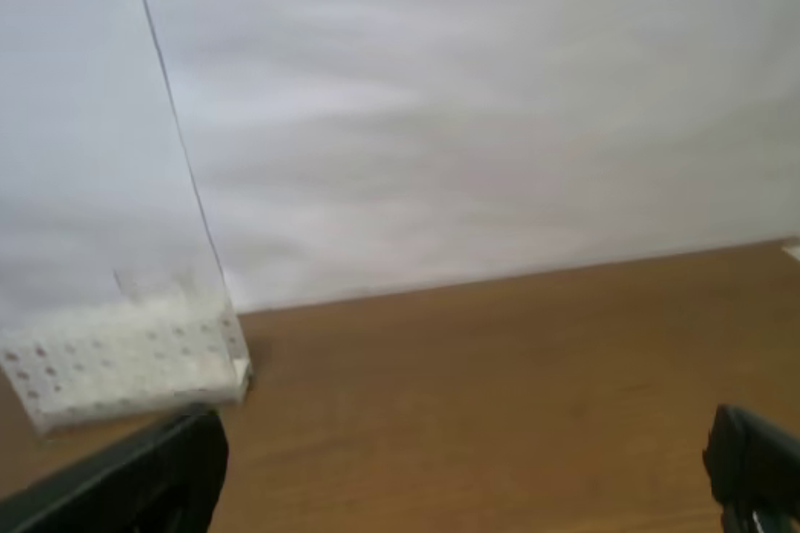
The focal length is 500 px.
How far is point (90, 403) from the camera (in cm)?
44.3
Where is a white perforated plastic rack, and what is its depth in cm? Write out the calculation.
Location: (106, 361)
Opposite edges: (112, 304), (130, 413)
Size in the image = √((130 − 112)² + (413 − 304)²) = 110 px
Physical size ≈ 10.0 cm
Depth = focal length × physical size ÷ size in the image = 500 × 10.0 ÷ 110 = 45.5 cm
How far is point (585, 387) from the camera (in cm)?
43.4
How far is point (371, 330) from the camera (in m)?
0.552
